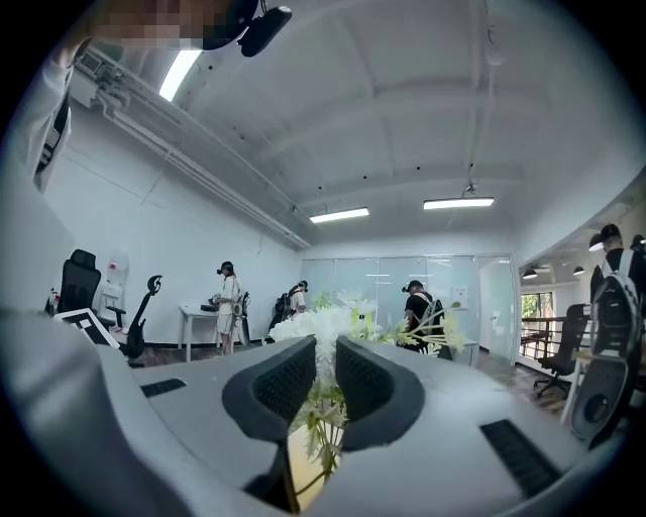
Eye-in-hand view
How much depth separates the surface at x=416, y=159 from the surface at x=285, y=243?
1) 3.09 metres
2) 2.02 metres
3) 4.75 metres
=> 2
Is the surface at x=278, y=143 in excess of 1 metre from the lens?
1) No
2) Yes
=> 2
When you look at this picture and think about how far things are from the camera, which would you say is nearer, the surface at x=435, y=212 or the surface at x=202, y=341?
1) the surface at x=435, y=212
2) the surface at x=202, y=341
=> 2
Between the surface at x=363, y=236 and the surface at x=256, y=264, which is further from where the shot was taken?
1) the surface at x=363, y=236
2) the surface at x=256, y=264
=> 1
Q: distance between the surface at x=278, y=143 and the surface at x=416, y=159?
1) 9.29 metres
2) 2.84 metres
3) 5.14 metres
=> 2
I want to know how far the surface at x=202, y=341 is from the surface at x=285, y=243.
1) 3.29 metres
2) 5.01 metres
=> 1
